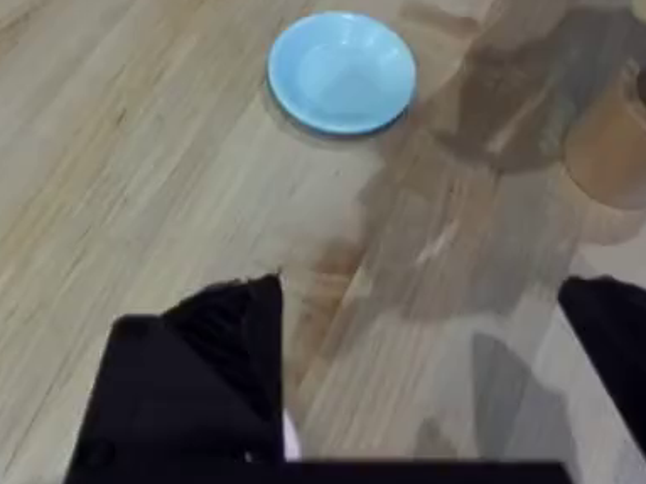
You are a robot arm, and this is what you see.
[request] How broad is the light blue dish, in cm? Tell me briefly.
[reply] Roughly 7.9 cm.
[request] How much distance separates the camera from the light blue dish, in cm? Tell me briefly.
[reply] 33.9 cm, roughly.
